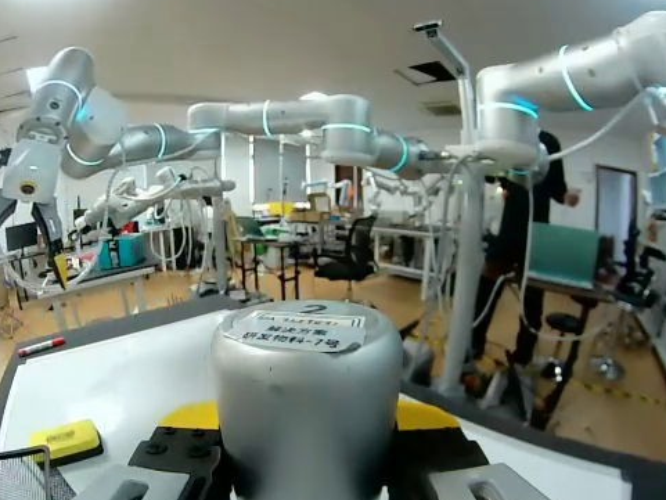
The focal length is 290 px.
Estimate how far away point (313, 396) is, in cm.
6.1
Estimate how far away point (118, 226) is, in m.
1.421
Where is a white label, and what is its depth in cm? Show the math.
Position in the image: (327, 334)
Opposite edges: (232, 329), (364, 335)
Size in the image = sqrt((364 - 232)^2 + (335 - 329)^2) = 132 px
Physical size: about 3.4 cm
Distance = focal length * physical size / size in the image = 290 * 3.4 / 132 = 7.5 cm
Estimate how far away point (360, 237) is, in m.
2.496
